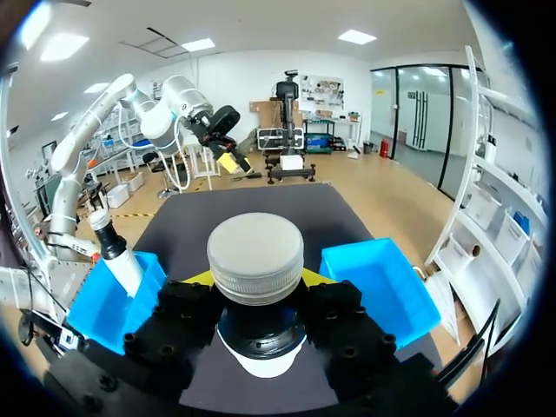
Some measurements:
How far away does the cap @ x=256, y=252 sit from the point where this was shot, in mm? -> 75
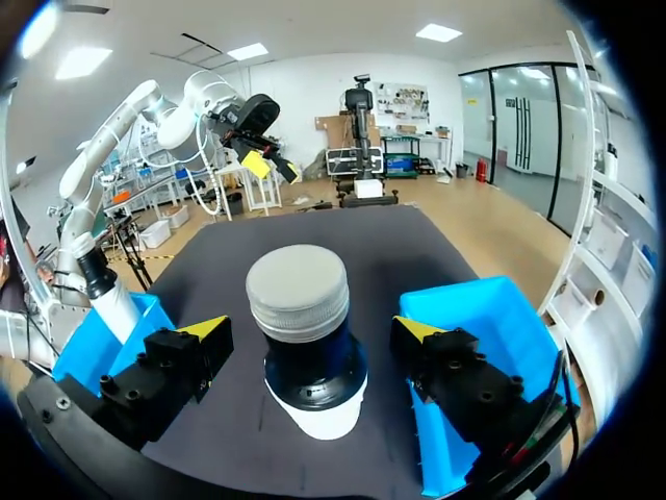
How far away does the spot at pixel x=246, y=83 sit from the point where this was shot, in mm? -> 3263
